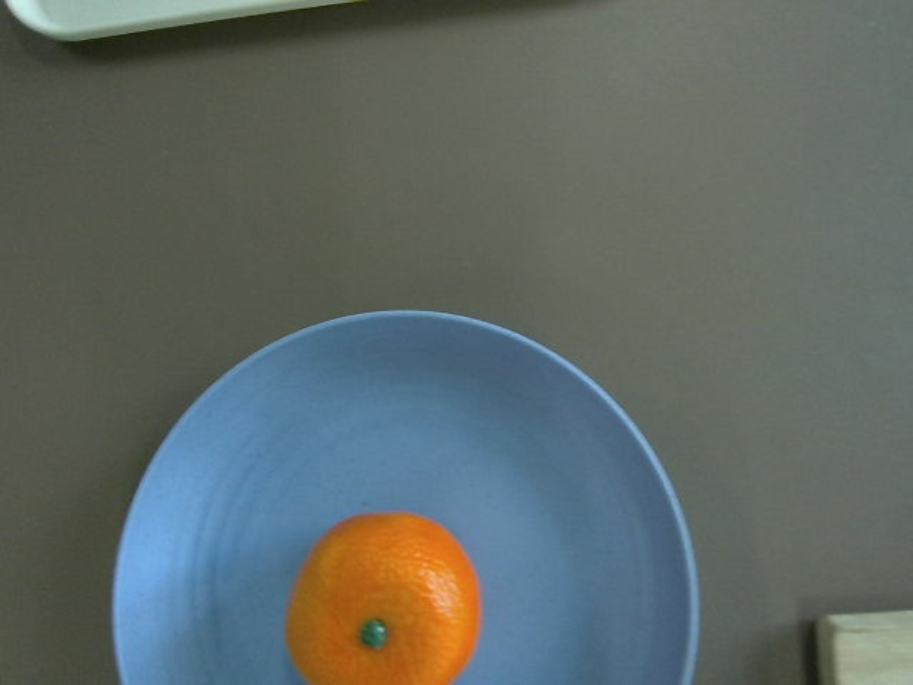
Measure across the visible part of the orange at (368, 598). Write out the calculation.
True span ≈ 6.9 cm
Endpoints: (291, 598), (480, 598)
Span in the image = 480 - 291 = 189 px
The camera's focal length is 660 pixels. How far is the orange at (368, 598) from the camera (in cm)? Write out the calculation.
Distance = focal length * true span / span in the image = 660 * 6.9 / 189 = 24.1 cm
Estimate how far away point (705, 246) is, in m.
0.286
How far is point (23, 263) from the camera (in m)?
0.304
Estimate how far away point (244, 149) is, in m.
0.302
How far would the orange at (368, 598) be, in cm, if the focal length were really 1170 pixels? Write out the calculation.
Distance = focal length * true span / span in the image = 1170 * 6.9 / 189 = 42.7 cm
